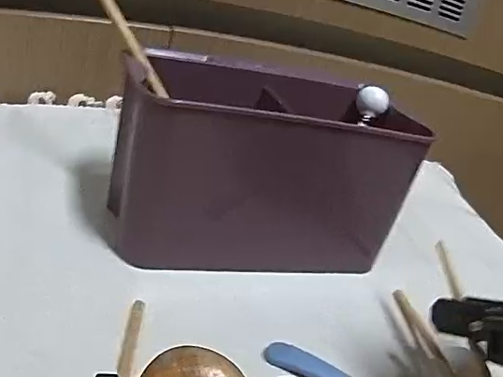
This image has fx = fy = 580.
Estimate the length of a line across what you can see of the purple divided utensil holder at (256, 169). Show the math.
Real size ≈ 13.3 cm
Edge pixels: (259, 271), (281, 68)
Size in the image = √((281 - 259)² + (271 - 68)²) = 204 px
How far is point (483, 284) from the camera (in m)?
0.409
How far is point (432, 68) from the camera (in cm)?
52.8
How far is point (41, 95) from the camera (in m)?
0.448
